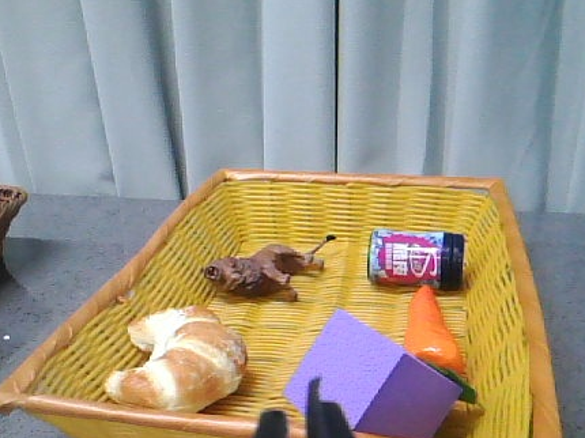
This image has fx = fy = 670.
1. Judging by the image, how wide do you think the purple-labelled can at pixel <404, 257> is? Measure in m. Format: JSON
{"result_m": 0.043}
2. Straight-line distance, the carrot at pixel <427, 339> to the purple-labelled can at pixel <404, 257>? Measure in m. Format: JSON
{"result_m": 0.130}
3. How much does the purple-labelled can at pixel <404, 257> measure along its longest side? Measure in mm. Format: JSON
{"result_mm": 76}
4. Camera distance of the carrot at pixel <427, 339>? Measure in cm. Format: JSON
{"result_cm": 43.7}
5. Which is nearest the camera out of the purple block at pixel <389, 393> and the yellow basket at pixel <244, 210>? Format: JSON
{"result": "purple block"}
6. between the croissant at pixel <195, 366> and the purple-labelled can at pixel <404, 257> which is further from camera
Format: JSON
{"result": "purple-labelled can"}
